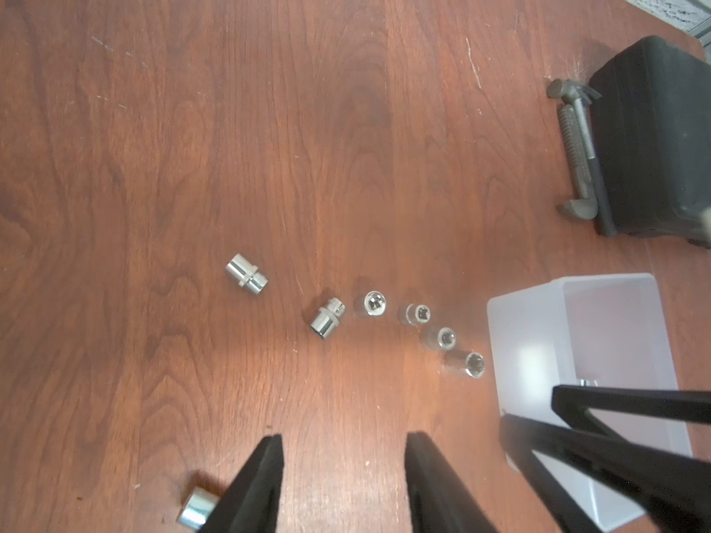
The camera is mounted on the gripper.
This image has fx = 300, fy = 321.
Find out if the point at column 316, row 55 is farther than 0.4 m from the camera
no

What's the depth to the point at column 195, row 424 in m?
0.175

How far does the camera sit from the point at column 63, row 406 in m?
0.155

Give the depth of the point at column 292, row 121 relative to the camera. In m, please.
0.233

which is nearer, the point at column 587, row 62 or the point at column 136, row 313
point at column 136, row 313

